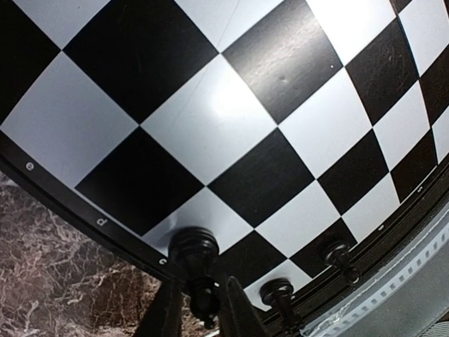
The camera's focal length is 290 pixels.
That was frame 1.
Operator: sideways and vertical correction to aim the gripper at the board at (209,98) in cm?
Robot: It needs 0.2 centimeters right and 6.1 centimeters up.
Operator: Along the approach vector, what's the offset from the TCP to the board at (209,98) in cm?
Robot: 2.1 centimeters in the pointing direction.
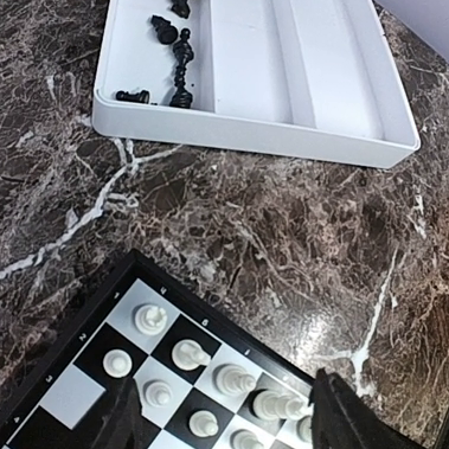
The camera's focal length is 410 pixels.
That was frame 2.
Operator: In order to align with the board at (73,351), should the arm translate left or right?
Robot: left
